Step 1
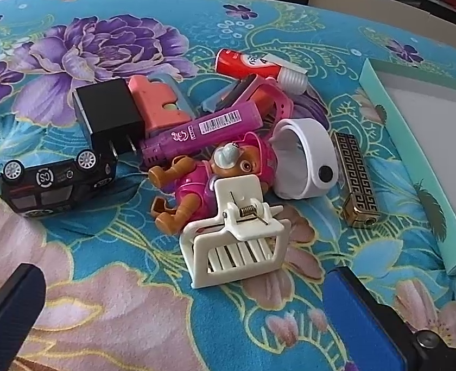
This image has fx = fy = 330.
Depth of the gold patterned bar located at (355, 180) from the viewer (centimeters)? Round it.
21 cm.
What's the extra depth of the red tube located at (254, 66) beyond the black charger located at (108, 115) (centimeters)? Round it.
5 cm.
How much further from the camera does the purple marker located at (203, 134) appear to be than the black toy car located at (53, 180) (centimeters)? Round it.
4 cm.
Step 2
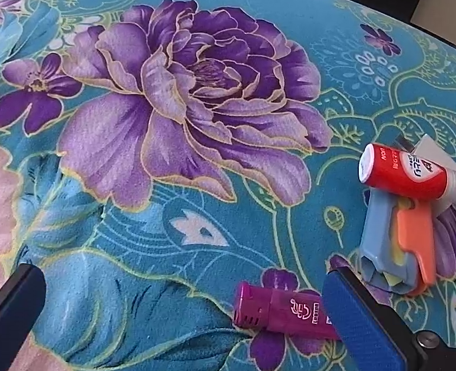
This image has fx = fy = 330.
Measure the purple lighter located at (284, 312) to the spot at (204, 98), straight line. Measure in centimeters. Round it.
14 cm.
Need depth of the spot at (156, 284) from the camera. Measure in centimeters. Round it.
14 cm.
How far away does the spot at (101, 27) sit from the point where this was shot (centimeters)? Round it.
24 cm.
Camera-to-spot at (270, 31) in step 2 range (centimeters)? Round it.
26 cm.
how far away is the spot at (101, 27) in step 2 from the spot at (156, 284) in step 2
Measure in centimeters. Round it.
21 cm.
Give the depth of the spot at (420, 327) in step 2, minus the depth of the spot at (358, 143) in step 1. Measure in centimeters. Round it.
-11 cm.
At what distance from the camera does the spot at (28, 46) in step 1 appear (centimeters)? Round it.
30 cm.
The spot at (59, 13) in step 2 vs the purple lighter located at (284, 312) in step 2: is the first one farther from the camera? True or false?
True.
